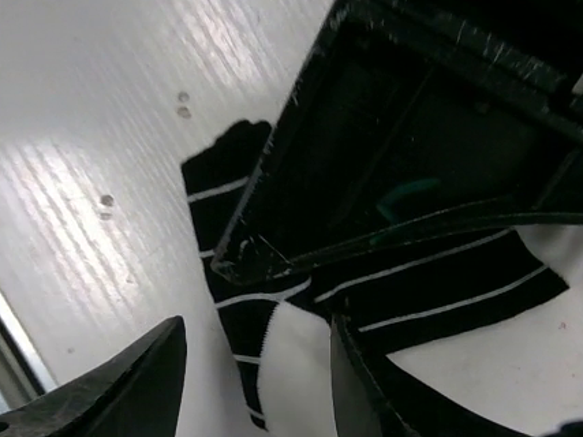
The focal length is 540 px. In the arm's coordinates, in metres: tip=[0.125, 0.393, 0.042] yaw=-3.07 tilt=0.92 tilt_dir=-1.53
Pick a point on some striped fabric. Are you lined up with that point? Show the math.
Striped fabric: at (414, 295)
Where the gripper would land, going straight down: (256, 327)
Offset right in the image ≈ 0.052 m
Offset up in the image ≈ 0.009 m
Image right, in the arm's axes = (cos(yaw), sin(yaw)) = (cos(-3.07), sin(-3.07)) = (-0.997, -0.072)
Image up, in the arm's axes = (-sin(yaw), cos(yaw)) = (0.072, -0.997)
Move = offset right × image right + offset up × image up = 0.052 × (-0.997, -0.072) + 0.009 × (0.072, -0.997) = (-0.051, -0.013) m
Goal = tip + move = (0.125, 0.393) + (-0.051, -0.013) = (0.074, 0.380) m
Length of the move = √((-0.051)² + (-0.013)²) = 0.053 m
Lined up (within 0.02 m)? 0.053 ≥ 0.02, so no
